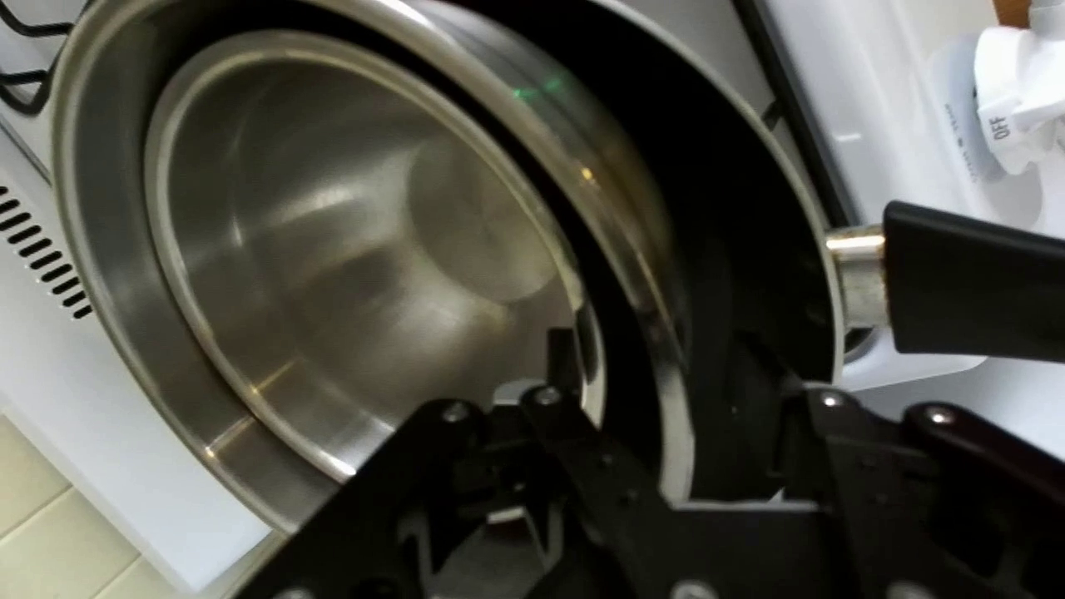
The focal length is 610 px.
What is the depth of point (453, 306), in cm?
26.3
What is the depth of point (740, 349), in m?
0.155
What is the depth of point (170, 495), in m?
0.474
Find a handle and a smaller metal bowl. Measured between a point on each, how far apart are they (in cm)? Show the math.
Handle: pixel (974, 271), depth ≈ 16.7 cm
Smaller metal bowl: pixel (368, 263), depth ≈ 25.8 cm
Offset in the image plane ≈ 19.1 cm
Depth offset = 25.8 - 16.7 = 9.1 cm
Distance = sqrt(offset in the image plane^2 + depth offset^2) = sqrt(19.1^2 + 9.1^2) = 21.2 cm
